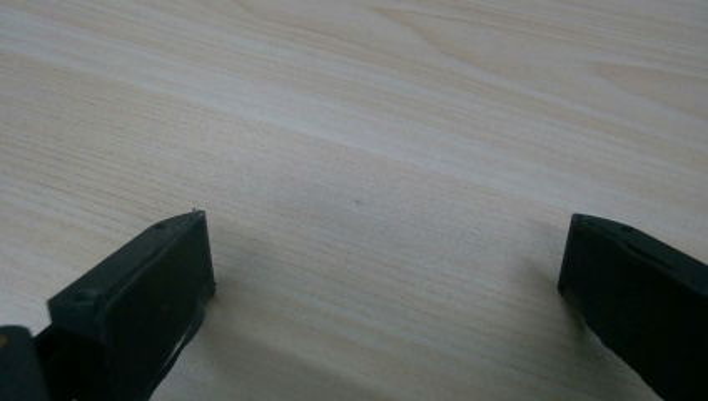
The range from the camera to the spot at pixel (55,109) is 0.125 m.
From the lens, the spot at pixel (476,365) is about 0.089 m away.
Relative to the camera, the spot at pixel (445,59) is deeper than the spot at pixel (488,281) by 0.039 m.
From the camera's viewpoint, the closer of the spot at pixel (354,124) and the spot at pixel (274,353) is the spot at pixel (274,353).
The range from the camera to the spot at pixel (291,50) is 0.139 m.
